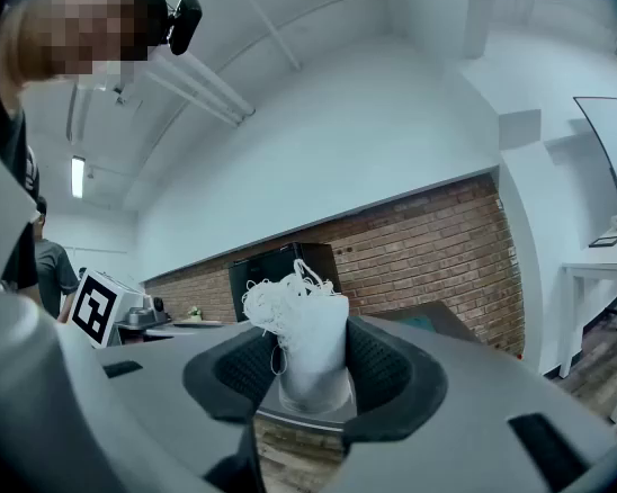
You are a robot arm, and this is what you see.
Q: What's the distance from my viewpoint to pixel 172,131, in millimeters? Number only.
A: 1605
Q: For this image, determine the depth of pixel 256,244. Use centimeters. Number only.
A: 142.1
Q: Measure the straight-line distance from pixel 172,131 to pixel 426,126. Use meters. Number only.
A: 2.777
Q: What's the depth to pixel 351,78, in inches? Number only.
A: 40.0
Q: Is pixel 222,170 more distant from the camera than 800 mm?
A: Yes
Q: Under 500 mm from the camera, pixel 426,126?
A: No
